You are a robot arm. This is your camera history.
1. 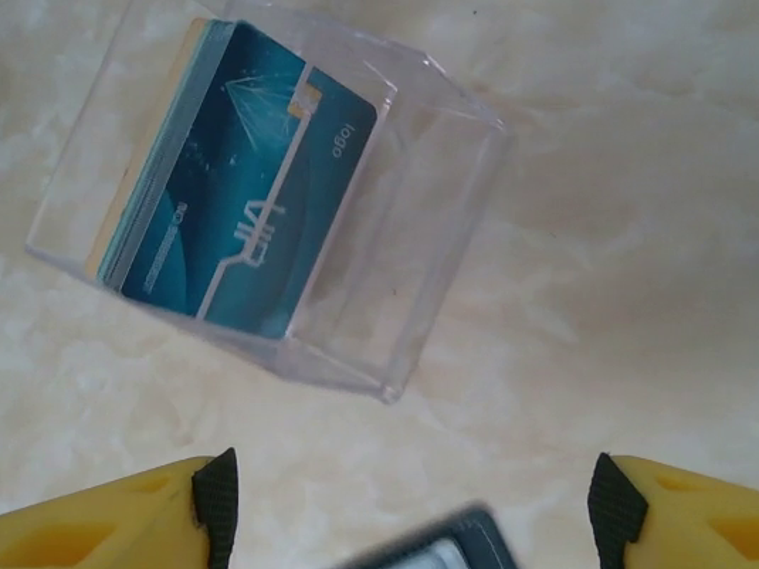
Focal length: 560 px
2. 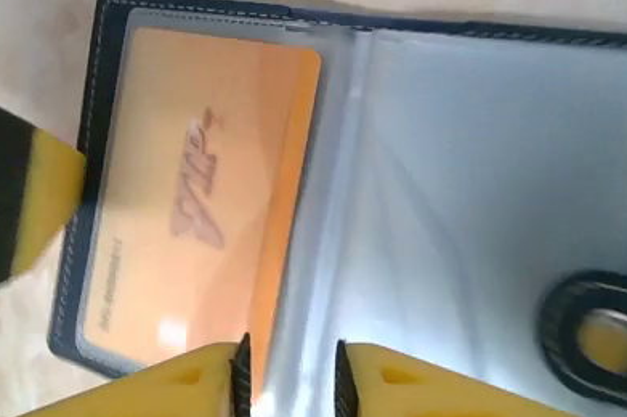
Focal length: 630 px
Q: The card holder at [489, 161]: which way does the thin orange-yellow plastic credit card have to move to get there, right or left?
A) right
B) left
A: A
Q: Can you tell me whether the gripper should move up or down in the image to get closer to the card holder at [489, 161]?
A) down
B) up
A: B
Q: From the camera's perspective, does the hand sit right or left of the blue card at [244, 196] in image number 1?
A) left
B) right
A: B
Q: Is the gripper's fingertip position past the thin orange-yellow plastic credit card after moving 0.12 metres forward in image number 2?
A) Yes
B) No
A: A
